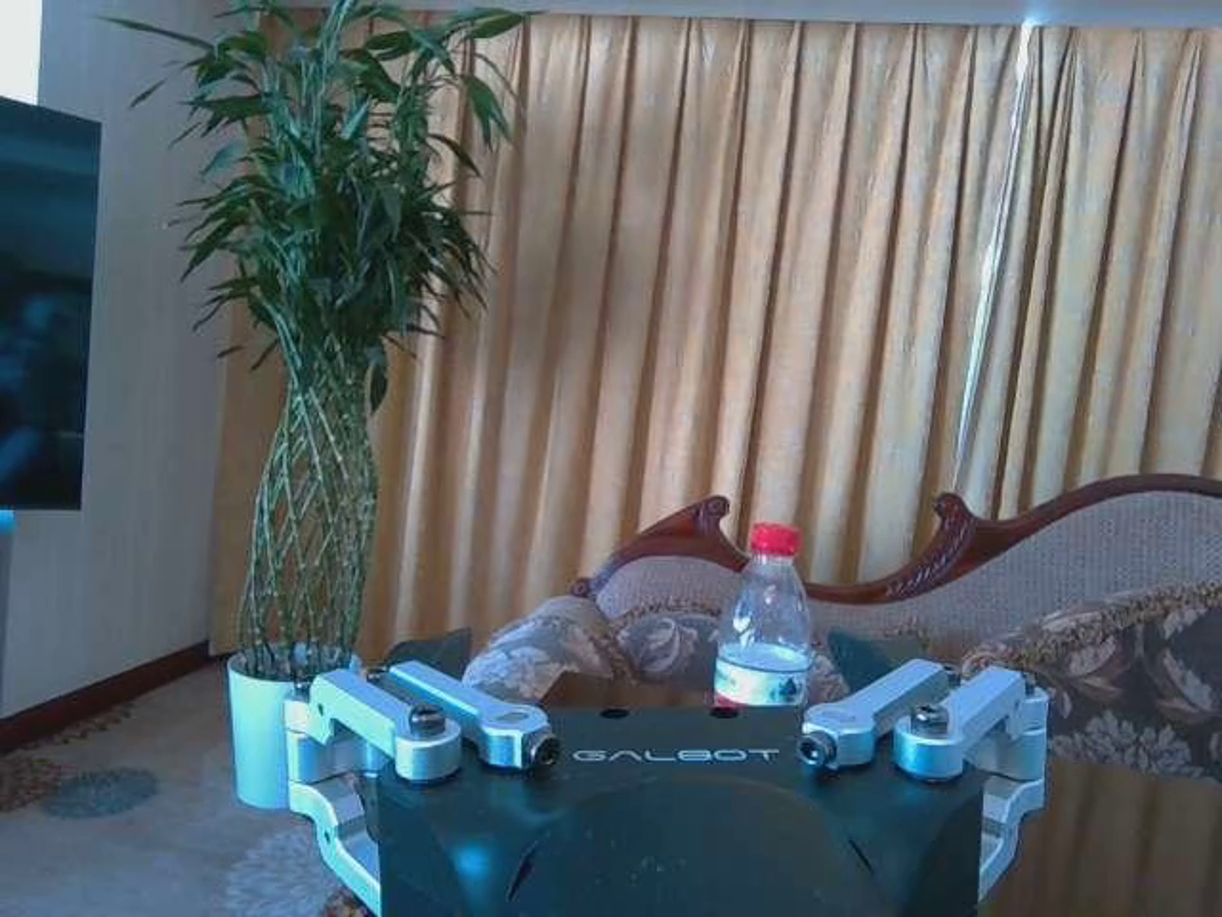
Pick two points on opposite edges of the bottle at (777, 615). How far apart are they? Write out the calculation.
True span ≈ 5.4 cm
Edges: (729, 614), (809, 617)
Span in pixels = √((809 - 729)² + (617 - 614)²) = 80 px
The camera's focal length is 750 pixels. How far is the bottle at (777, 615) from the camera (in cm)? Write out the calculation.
Depth = focal length · true span / span in pixels = 750 · 5.4 / 80 = 50.6 cm
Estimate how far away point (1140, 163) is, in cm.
222.8
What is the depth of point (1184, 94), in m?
2.201
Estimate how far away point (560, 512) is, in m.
2.559
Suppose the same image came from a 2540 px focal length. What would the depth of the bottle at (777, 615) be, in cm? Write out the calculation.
Depth = focal length · true span / span in pixels = 2540 · 5.4 / 80 = 171.4 cm
